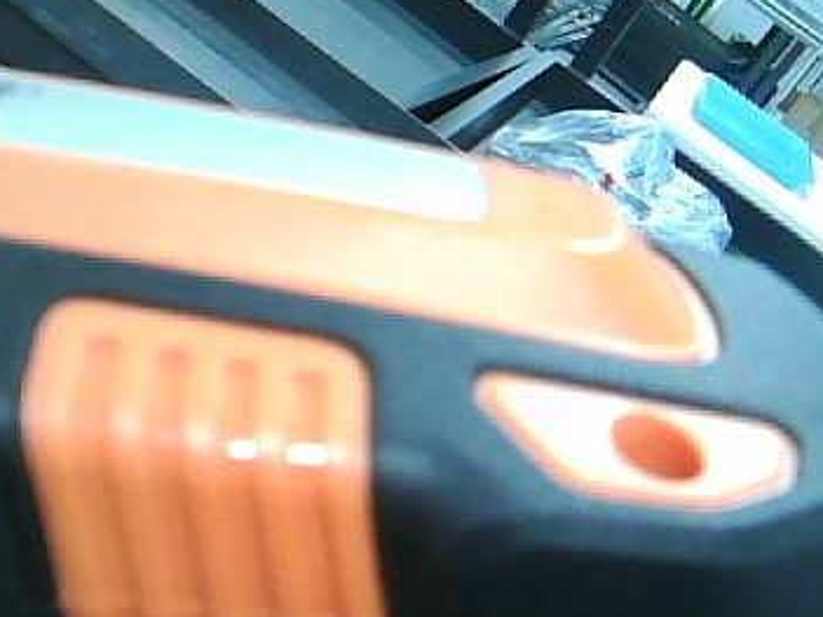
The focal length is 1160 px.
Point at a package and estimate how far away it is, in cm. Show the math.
Pixel: (622, 153)
Edges: (535, 117), (725, 219)
Span in the image = √((725 - 535)² + (219 - 117)²) = 216 px
Real span ≈ 28.2 cm
Distance = focal length × real span / span in the image = 1160 × 28.2 / 216 = 151.4 cm
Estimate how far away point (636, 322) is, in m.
0.073
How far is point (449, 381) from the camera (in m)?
0.065
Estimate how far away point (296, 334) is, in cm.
6.6
